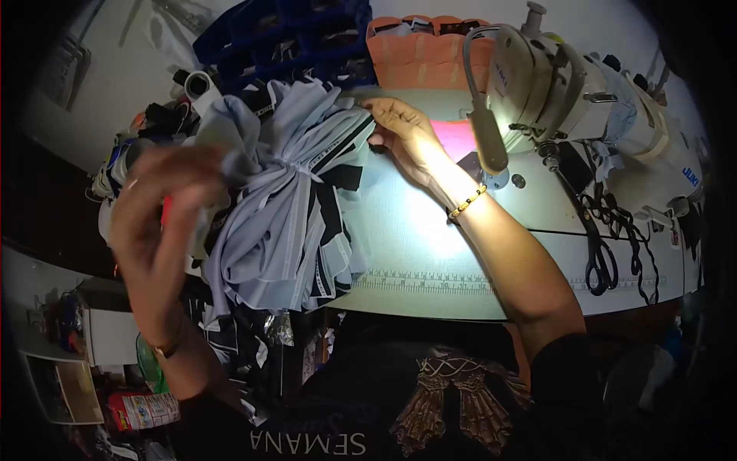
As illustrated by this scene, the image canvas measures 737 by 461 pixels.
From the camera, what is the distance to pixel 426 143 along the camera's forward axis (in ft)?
0.808

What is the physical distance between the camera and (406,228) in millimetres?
311

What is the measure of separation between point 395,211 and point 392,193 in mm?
27

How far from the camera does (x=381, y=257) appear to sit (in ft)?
1.025

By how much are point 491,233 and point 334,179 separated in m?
0.183

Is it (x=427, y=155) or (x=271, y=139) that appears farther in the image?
(x=427, y=155)

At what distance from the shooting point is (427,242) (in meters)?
0.301

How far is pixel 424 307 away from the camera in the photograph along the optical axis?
280 millimetres

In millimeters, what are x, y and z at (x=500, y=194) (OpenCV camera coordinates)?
(201, -66, 287)

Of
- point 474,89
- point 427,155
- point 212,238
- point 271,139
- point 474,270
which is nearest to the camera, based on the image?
point 474,89

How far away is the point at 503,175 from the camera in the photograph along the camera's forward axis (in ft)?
0.953

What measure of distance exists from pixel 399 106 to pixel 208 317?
0.709 m

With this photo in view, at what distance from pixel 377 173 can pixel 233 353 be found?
68.0 centimetres

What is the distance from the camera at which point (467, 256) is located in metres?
0.283

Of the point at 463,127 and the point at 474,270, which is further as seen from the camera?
the point at 463,127

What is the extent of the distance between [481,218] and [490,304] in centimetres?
11.5

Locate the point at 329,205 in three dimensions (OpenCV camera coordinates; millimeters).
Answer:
(-32, -38, 246)

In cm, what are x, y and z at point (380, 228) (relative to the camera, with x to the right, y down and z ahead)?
(2.9, -1.7, 32.0)

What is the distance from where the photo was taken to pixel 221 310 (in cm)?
18.2

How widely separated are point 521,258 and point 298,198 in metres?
0.240

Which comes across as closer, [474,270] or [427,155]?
[427,155]

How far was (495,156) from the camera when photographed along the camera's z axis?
13.3 centimetres

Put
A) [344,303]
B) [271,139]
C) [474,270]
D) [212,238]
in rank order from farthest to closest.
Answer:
[344,303] → [474,270] → [271,139] → [212,238]
